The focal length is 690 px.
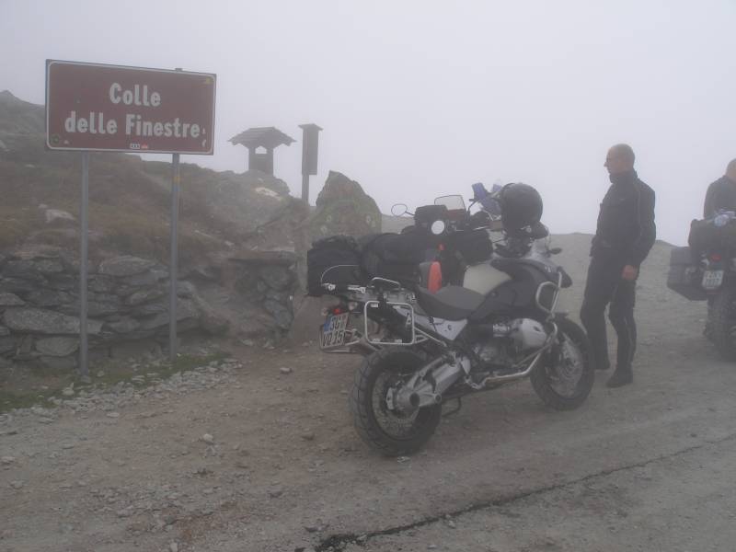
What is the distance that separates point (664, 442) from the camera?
4887 mm

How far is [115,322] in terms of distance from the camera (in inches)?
251

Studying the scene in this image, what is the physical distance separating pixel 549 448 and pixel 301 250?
4759 millimetres

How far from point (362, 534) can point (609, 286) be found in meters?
3.79

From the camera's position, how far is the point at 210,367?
6.53 m

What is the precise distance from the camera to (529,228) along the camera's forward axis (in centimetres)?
545

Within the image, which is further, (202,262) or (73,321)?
(202,262)

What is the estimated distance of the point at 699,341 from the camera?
7.73m

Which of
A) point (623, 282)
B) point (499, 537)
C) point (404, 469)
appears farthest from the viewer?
point (623, 282)

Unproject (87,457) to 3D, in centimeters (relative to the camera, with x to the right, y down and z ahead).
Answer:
(-184, 120, 453)

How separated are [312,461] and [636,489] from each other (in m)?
2.00

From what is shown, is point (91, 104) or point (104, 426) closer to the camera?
point (104, 426)

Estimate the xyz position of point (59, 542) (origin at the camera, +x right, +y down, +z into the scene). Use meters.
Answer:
(-1.55, 1.34, 3.46)

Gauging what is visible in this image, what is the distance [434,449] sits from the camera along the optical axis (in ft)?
15.5

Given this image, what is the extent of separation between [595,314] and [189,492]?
4.10 metres

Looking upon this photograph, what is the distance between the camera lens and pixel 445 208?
566 cm

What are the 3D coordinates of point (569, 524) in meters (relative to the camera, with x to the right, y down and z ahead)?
(1.07, 1.32, 3.66)

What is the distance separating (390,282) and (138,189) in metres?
5.13

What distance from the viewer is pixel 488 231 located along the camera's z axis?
5.47 meters

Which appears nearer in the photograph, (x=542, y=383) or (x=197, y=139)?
(x=542, y=383)

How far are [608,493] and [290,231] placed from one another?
5.86 meters

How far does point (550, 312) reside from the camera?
540 centimetres

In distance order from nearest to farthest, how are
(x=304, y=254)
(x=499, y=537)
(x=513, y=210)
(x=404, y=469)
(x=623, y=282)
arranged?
(x=499, y=537), (x=404, y=469), (x=513, y=210), (x=623, y=282), (x=304, y=254)
